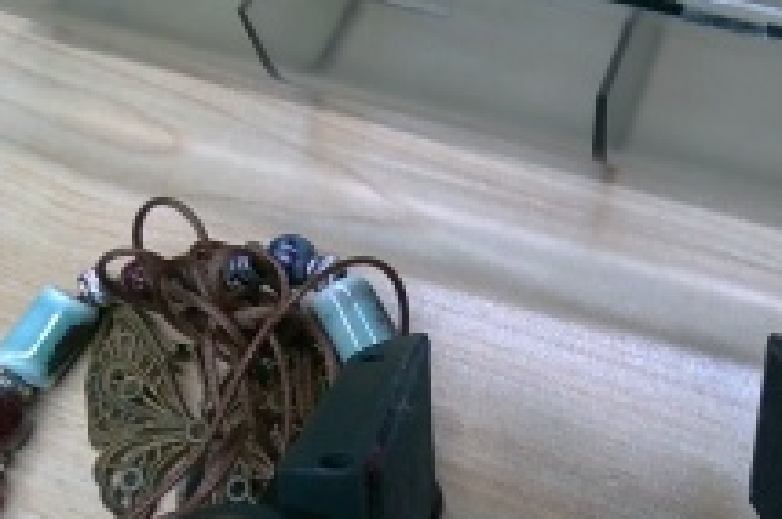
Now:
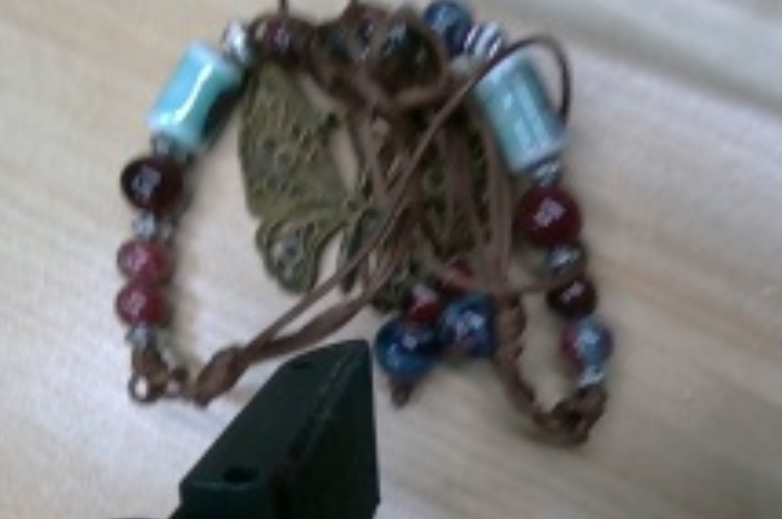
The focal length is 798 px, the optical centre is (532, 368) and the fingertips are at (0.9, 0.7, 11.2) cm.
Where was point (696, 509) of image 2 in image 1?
out of view
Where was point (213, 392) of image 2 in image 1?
out of view
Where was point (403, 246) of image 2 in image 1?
[242, 456]
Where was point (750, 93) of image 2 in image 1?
[577, 306]
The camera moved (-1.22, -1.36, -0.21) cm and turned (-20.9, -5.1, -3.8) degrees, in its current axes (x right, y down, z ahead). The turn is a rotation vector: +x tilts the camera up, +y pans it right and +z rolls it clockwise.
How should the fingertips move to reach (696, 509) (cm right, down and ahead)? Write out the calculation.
Match in image 1: out of view, so can't triangulate
Depth by eye ≈ 12.2 cm
Right of the camera = (x − centre x) × depth / focal length = (696 − 532) × 12.2 / 798 = 2.5 cm
Down from the camera = (y − centre y) × depth / focal length = (509 − 368) × 12.2 / 798 = 2.2 cm
From the fingertips = (right, down, depth) − fingertips = (2.5, 2.2, 12.2) − (0.9, 0.7, 11.2) = (1.6, 1.5, 1.0) cm
Between the fingers? maybe
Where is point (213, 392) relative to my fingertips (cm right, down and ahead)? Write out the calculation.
Match in image 1: out of view, so can't triangulate
Depth by eye ≈ 12.1 cm
Right of the camera = (x − centre x) × depth / focal length = (213 − 532) × 12.1 / 798 = -4.8 cm
Down from the camera = (y − centre y) × depth / focal length = (392 − 368) × 12.1 / 798 = 0.4 cm
From the fingertips = (right, down, depth) − fingertips = (-4.8, 0.4, 12.1) − (0.9, 0.7, 11.2) = (-5.7, -0.3, 0.9) cm
Between the fingers? no
